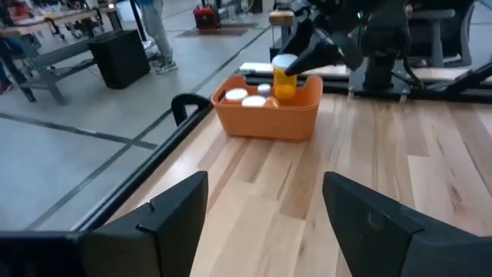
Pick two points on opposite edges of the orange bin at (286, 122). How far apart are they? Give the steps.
Actual span ≈ 18.0 cm
Edges: (215, 107), (317, 108)
Span in the image = √((317 − 215)² + (108 − 107)²) = 102 px
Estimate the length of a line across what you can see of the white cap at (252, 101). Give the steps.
Actual span ≈ 4.3 cm
Edges: (242, 101), (265, 101)
Span in the image = 265 − 242 = 23 px
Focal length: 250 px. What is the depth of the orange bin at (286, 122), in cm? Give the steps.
Depth = focal length × actual span ÷ span in the image = 250 × 18.0 ÷ 102 = 44.1 cm
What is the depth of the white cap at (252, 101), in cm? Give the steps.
Depth = focal length × actual span ÷ span in the image = 250 × 4.3 ÷ 23 = 46.7 cm
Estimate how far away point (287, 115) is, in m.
0.422
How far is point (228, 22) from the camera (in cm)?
509.2
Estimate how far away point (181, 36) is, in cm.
463.0
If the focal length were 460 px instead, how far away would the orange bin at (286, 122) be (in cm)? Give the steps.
Depth = focal length × actual span ÷ span in the image = 460 × 18.0 ÷ 102 = 81.2 cm
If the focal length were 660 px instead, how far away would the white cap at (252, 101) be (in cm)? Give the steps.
Depth = focal length × actual span ÷ span in the image = 660 × 4.3 ÷ 23 = 123.4 cm
